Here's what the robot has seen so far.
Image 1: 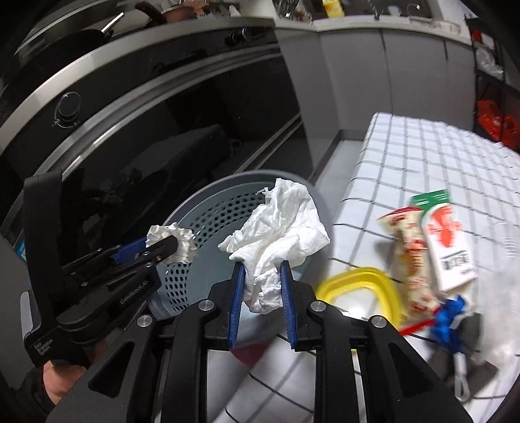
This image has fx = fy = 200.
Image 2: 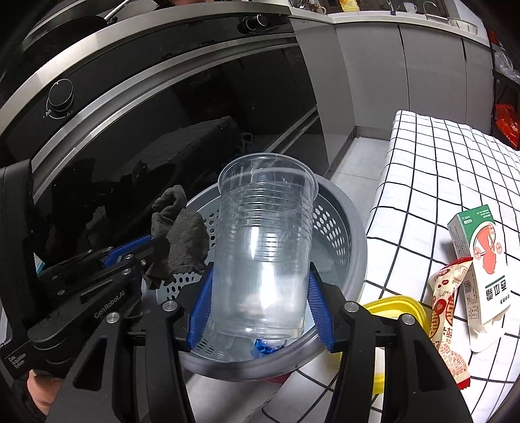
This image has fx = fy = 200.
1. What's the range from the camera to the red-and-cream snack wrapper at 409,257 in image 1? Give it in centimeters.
roughly 12.2 cm
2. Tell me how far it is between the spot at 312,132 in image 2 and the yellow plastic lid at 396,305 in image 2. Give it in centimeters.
roughly 65.7 cm
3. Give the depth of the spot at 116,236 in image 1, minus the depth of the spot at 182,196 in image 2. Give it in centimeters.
11.4 cm
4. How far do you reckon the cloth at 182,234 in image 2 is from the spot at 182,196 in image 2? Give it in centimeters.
roughly 3.9 cm
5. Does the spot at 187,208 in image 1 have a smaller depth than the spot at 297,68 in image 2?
yes
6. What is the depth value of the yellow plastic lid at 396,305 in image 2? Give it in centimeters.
roughly 11.9 cm
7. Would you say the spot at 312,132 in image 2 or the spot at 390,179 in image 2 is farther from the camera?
the spot at 312,132 in image 2
